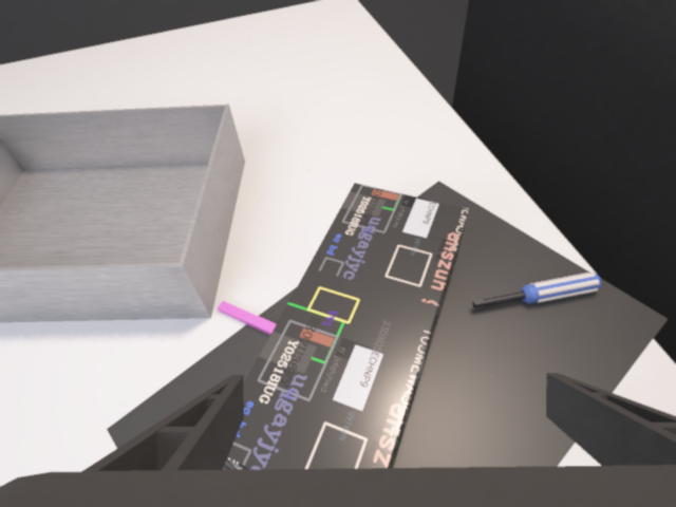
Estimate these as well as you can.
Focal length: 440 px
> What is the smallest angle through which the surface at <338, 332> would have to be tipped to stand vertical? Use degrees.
90
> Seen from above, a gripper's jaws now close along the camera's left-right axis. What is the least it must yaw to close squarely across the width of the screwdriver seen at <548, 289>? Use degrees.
84
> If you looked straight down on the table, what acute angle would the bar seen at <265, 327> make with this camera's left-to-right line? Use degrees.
27
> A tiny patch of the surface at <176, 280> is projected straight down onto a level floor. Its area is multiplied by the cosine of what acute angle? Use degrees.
90
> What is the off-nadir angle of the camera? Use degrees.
39
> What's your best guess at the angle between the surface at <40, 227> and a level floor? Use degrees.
0
